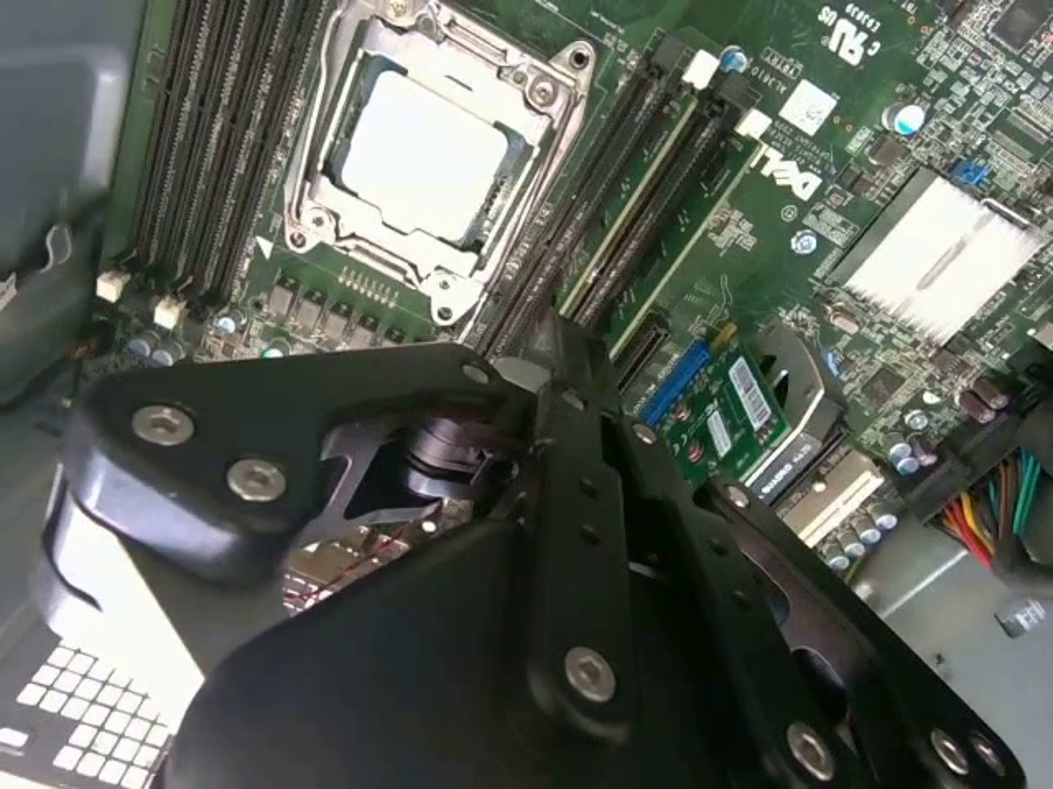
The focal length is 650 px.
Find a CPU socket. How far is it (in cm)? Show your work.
Location: (440, 130)
Edge pixels: (303, 128), (543, 191)
Span in pixels = √((543 - 303)² + (191 - 128)²) = 248 px
True span ≈ 7.7 cm
Depth = focal length · true span / span in pixels = 650 · 7.7 / 248 = 20.2 cm
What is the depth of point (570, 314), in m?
0.23
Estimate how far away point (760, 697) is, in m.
0.07
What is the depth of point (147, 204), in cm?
21.6
